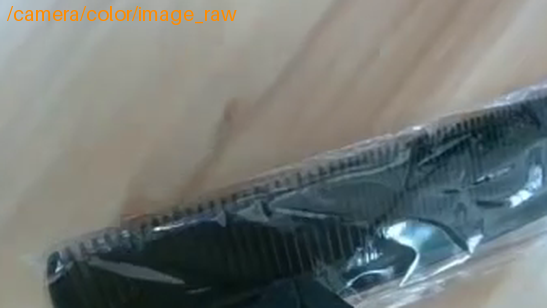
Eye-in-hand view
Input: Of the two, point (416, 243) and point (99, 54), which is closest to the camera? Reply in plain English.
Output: Going with point (99, 54).
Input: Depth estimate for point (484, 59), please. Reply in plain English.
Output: Approximately 10.2 cm.
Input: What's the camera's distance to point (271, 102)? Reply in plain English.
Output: Roughly 8.9 cm from the viewpoint.
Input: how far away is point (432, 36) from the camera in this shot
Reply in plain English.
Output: I'd estimate 9.6 cm.
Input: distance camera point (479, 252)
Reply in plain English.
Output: Its depth is about 10.8 cm.
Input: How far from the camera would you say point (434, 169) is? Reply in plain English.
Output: It's about 10.3 cm away.
